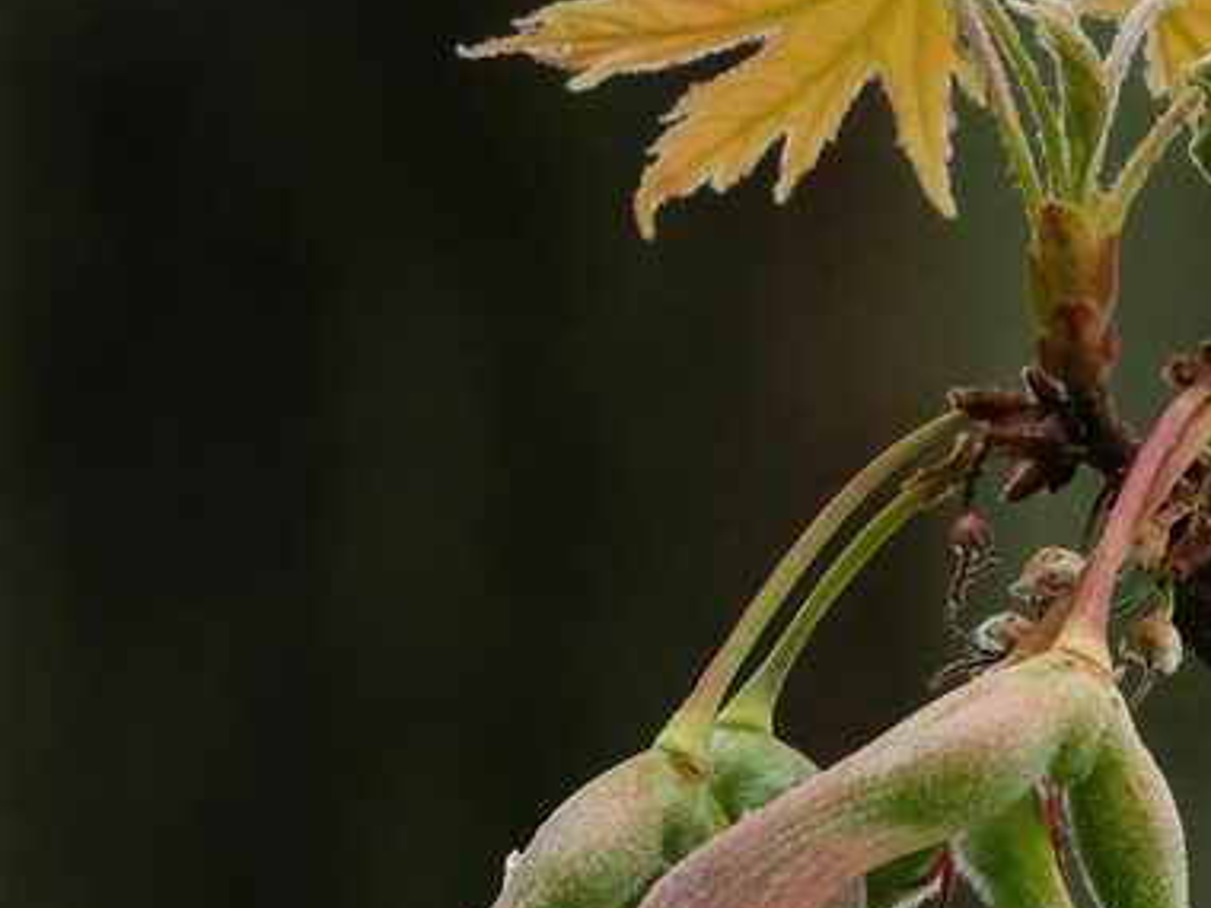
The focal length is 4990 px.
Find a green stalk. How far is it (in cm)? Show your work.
Location: (795, 575)
Endpoints: (661, 747), (938, 412)
Apparent size = sqrt((938 - 661)**2 + (747 - 412)**2) = 435 px
True size ~ 2.2 cm
Distance from the camera = focal length * true size / apparent size = 4990 * 2.2 / 435 = 25.2 cm
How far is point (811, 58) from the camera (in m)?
0.277
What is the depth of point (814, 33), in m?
0.275
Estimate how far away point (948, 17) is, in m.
0.273
